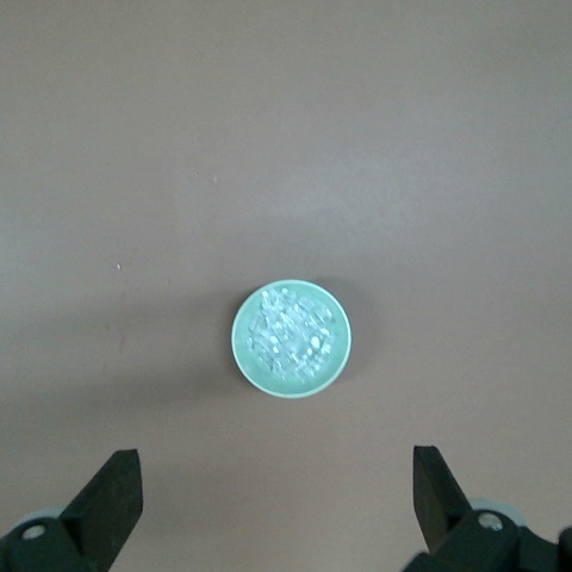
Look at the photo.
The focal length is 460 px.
The width across the bowl works out to 138 millimetres.
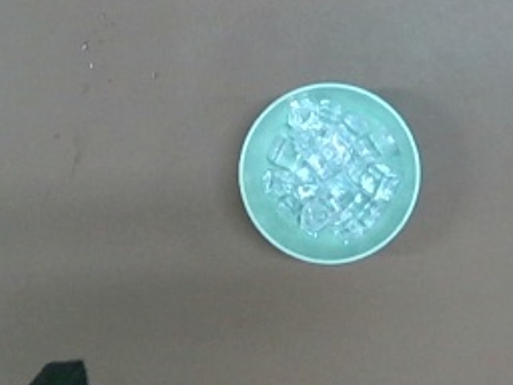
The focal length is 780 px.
The width across the ice works out to 101 millimetres.
